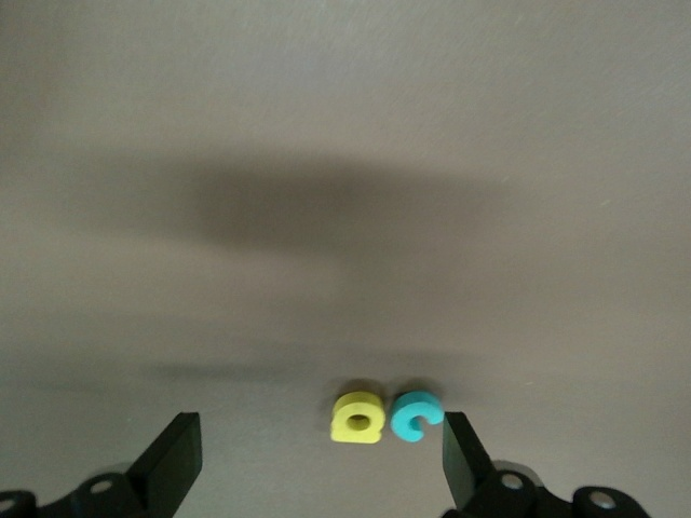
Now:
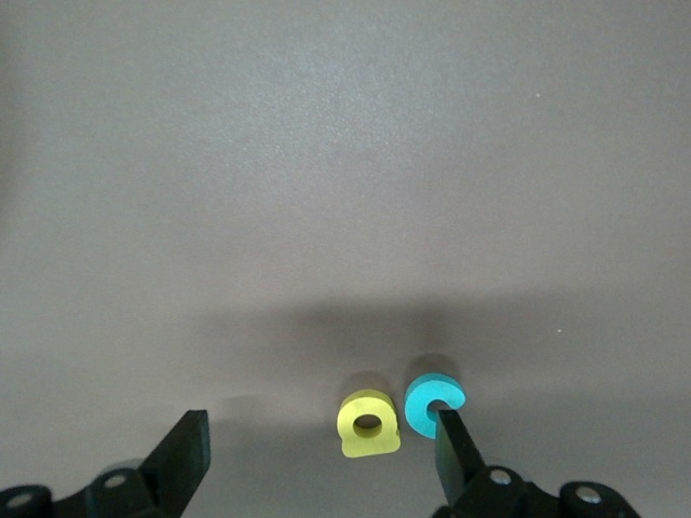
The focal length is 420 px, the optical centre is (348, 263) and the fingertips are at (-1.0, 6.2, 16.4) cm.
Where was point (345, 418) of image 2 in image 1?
[339, 414]
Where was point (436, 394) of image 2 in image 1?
[420, 412]
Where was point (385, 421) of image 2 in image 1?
[374, 421]
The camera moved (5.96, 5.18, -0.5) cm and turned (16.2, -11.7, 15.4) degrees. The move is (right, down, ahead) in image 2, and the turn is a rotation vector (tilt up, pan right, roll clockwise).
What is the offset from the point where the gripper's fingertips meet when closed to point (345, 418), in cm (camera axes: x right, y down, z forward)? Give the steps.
In image 1: (339, 414)
Lens distortion: small
With the camera's turn undone = (339, 414) rotated by (-16.2, 11.7, -15.4) degrees = (498, 557)
Shift in x = 498 - 345 = 153 px
Pixels from centre = 498 - 348 = 150 px
Depth = (focal length × move right - pixels from centre × move ahead) / shift = (420 × 5.96 - 150 × (-0.5)) / 153 = (2503.2 - (-75)) / 153 = 2578.2 / 153 = 16.9 cm
Right of the camera = (x - centre x) × depth / focal length = (345 - 348) × 16.9 / 420 = -0.1 cm
Down from the camera = (y - centre y) × depth / focal length = (418 - 263) × 16.9 / 420 = 6.2 cm
Offset = (right, down, depth) - fingertips = (-0.1, 6.2, 16.9) - (-1.0, 6.2, 16.4) = (0.9, 0.0, 0.5) cm
Is that point where the fingertips would close? yes
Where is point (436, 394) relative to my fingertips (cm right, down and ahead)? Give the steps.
In image 1: (420, 412)
Lens distortion: small
With the camera's turn undone = (420, 412) rotated by (-16.2, 11.7, -15.4) degrees = (598, 537)
Shift in x = 598 - 436 = 162 px
Pixels from centre = 598 - 348 = 250 px
Depth = (focal length × move right - pixels from centre × move ahead) / shift = (420 × 5.96 - 250 × (-0.5)) / 162 = (2503.2 - (-125)) / 162 = 2628.2 / 162 = 16.2 cm
Right of the camera = (x - centre x) × depth / focal length = (436 - 348) × 16.2 / 420 = 3.4 cm
Down from the camera = (y - centre y) × depth / focal length = (394 - 263) × 16.2 / 420 = 5.1 cm
Offset = (right, down, depth) - fingertips = (3.4, 5.1, 16.2) - (-1.0, 6.2, 16.4) = (4.4, -1.1, -0.2) cm
Is that point where the fingertips would close? maybe
